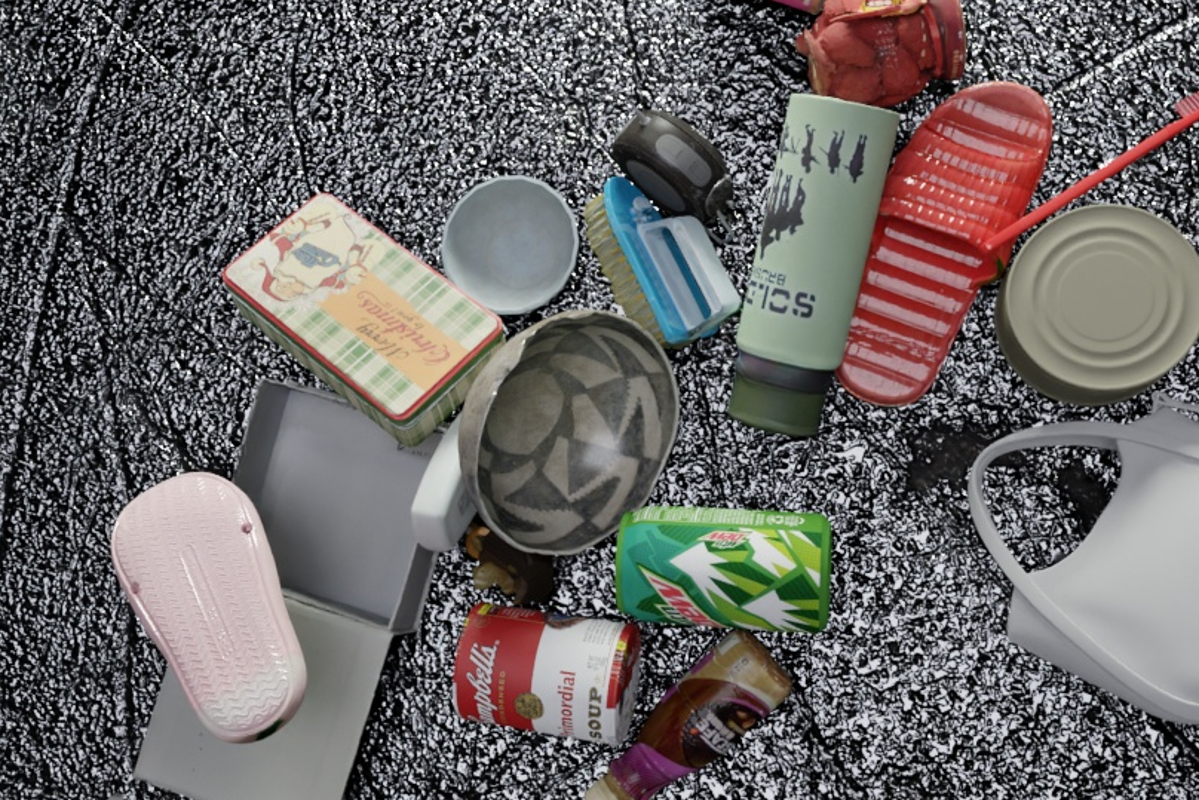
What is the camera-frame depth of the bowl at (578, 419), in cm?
97.2
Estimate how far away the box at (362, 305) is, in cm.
102.3
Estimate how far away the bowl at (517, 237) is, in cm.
103.7
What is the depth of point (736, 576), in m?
0.914
